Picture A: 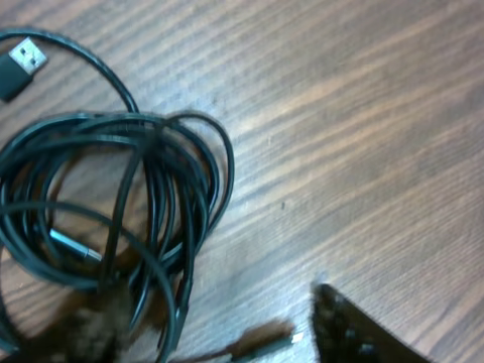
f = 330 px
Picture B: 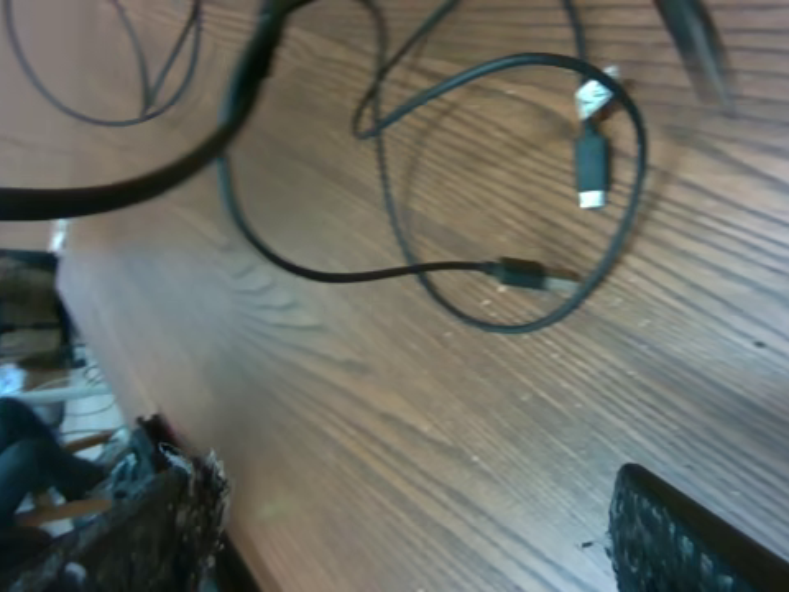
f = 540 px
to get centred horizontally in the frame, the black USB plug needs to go left.
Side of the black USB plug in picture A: left.
